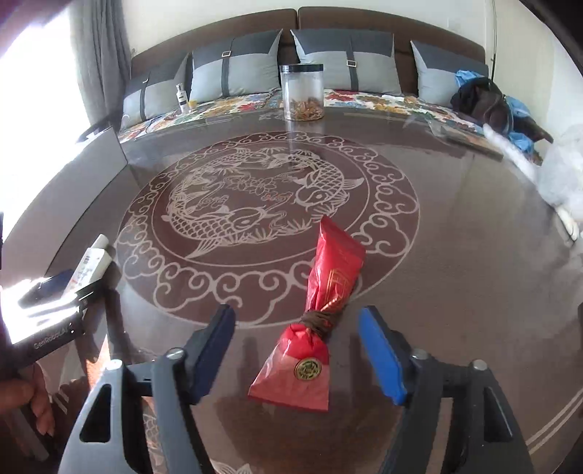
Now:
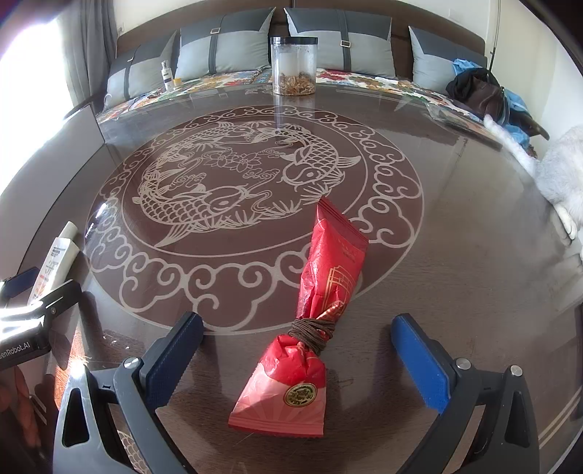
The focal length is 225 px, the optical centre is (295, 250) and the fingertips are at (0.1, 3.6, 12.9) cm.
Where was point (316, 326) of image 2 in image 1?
[320, 316]
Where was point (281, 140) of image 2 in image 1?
[293, 165]
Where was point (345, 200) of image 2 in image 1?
[349, 218]
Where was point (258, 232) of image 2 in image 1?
[275, 245]
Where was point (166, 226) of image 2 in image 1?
[195, 241]
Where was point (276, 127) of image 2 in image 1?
[289, 152]
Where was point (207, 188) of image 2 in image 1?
[230, 209]
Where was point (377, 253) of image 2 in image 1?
[375, 262]
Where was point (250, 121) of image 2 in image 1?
[265, 147]
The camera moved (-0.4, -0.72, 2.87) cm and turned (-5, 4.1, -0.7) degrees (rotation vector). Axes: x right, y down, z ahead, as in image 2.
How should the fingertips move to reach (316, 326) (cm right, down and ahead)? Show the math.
Same point in image 1: (320, 316)
Lens distortion: small
Without the rotation = (320, 316) rotated by (5, -4.1, 0.7) degrees = (303, 295)
Disparity in y = 295 − 326 = -31 px
Pixels from centre = 295 − 250 = 45 px
Depth = (focal length × move down − pixels from centre × move ahead) ÷ disparity = (225 × (-0.72) − 45 × 2.87) ÷ (-31) = (-162 − 129.15) ÷ (-31) = -291.15 ÷ (-31) = 9.4 cm
Right of the camera = (x − centre x) × depth ÷ focal length = (316 − 295) × 9.4 ÷ 225 = 0.9 cm
Down from the camera = (y − centre y) × depth ÷ focal length = (326 − 250) × 9.4 ÷ 225 = 3.2 cm
From the fingertips = (right, down, depth) − fingertips = (0.9, 3.2, 9.4) − (0.1, 3.6, 12.9) = (0.8, -0.4, -3.5) cm
If I closed now, would that point be between the fingertips? maybe
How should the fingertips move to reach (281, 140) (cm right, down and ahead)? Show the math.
Same point in image 1: (293, 165)
Lens distortion: small
Without the rotation = (293, 165) rotated by (5, -4.1, 0.7) degrees = (278, 141)
Disparity in x = 278 − 281 = -3 px, too small to triangulate
Estimated depth ≈ 22.5 cm
Right of the camera ≈ -1.6 cm
Down from the camera ≈ -12.0 cm
From the fingertips = (right, down, depth) − fingertips = (-1.6, -12.0, 22.5) − (0.1, 3.6, 12.9) = (-1.7, -15.6, 9.6) cm
If I closed now, would that point be between the fingertips? no
